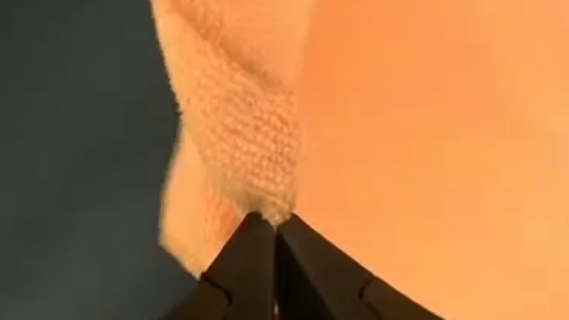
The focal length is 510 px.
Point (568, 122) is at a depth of 17.8 cm.
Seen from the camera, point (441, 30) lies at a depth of 17.2 cm.
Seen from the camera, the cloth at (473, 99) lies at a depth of 17.7 cm.
